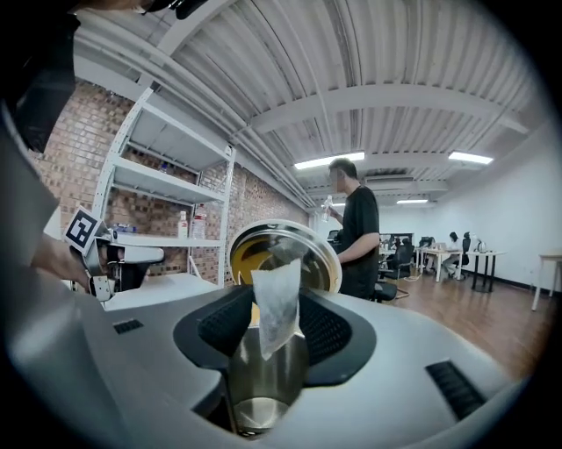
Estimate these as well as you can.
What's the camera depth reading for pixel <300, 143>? 2.30 m
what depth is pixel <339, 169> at 0.84 m
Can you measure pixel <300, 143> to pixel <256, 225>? 2.71 m
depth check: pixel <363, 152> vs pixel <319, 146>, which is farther Pixel <319, 146>
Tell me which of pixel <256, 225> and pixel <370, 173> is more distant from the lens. Pixel <370, 173>
